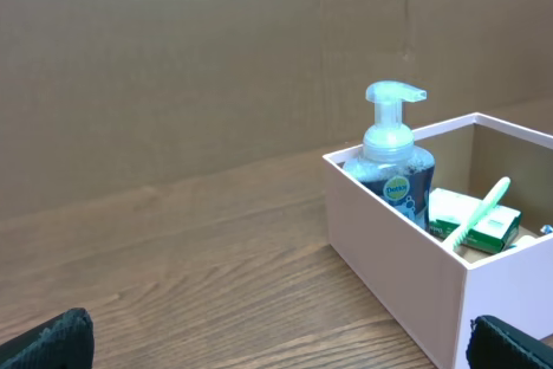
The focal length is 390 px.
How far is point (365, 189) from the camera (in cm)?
30.0
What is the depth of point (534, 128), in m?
0.591
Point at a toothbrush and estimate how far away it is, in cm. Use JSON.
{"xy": [456, 237], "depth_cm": 34.6}
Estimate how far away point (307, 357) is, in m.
0.289
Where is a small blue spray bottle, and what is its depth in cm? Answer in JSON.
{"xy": [391, 167], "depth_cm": 32.4}
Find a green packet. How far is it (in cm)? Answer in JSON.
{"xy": [493, 232], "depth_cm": 35.3}
